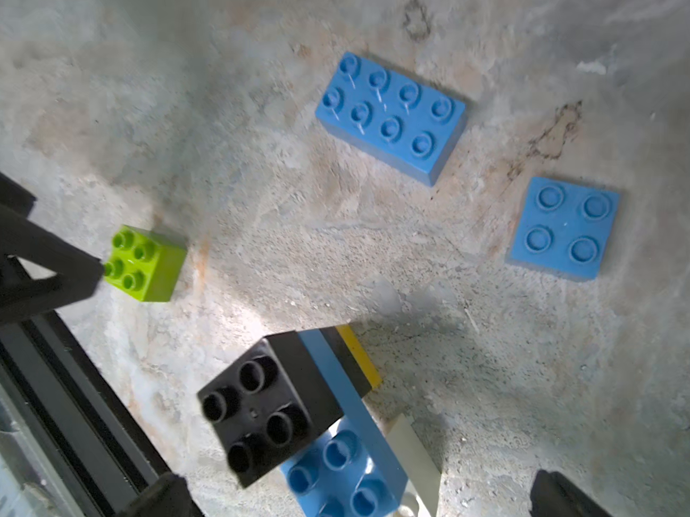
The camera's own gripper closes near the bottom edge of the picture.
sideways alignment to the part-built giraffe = Left 0.8 centimetres.
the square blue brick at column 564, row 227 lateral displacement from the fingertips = Right 8.0 centimetres.
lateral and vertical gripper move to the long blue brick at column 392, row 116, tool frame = Right 1.5 centimetres, then up 8.0 centimetres.
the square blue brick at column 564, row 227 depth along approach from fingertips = 7.2 centimetres.
